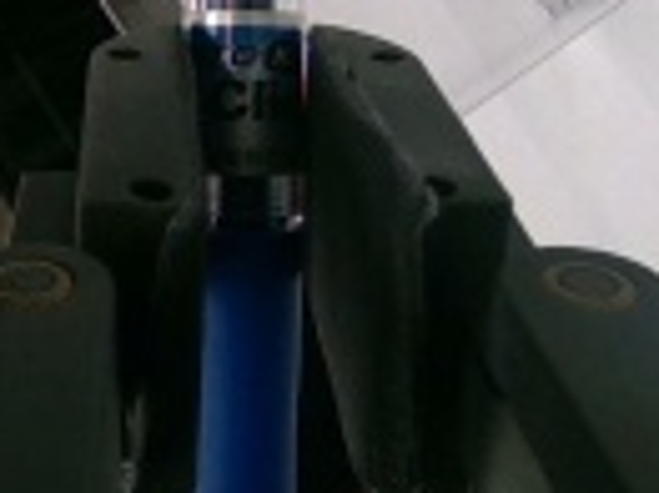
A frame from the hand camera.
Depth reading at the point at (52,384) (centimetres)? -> 6.4 cm
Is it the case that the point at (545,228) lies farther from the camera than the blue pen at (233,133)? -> yes
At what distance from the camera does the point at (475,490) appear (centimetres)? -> 8.2 cm
